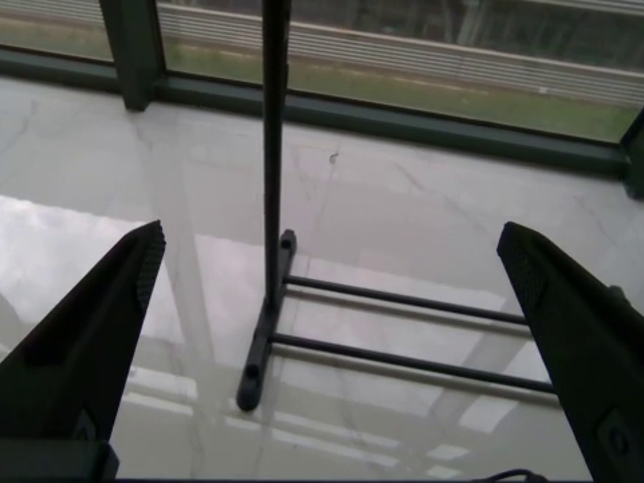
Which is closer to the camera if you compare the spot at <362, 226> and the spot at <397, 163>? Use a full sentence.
In this photo, of the spot at <362, 226> and the spot at <397, 163>, the one closer to the camera is the spot at <362, 226>.

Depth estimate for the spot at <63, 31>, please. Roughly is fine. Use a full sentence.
Along the camera's viewing axis, the spot at <63, 31> is 135 centimetres out.

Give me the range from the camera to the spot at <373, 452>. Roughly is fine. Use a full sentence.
The camera is separated from the spot at <373, 452> by 73 centimetres.

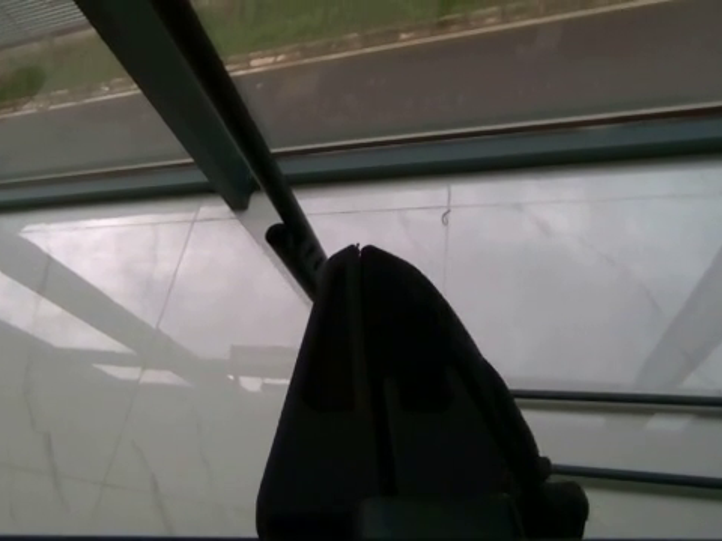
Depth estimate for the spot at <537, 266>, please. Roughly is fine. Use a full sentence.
Along the camera's viewing axis, the spot at <537, 266> is 121 centimetres out.

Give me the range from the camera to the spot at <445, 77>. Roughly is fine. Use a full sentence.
The camera is separated from the spot at <445, 77> by 123 centimetres.

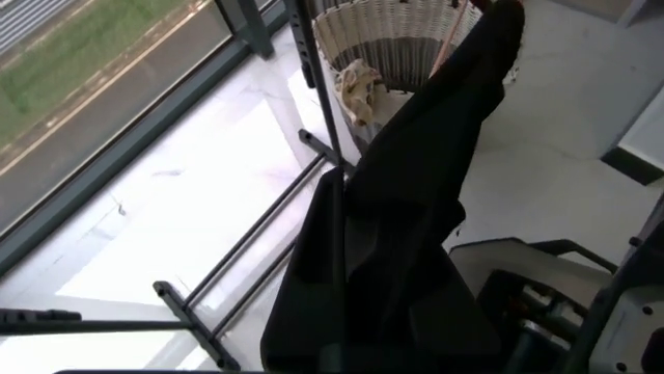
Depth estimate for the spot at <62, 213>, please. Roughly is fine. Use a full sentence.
Along the camera's viewing axis, the spot at <62, 213> is 131 centimetres out.

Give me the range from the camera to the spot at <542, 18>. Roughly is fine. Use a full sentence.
The camera is separated from the spot at <542, 18> by 137 centimetres.

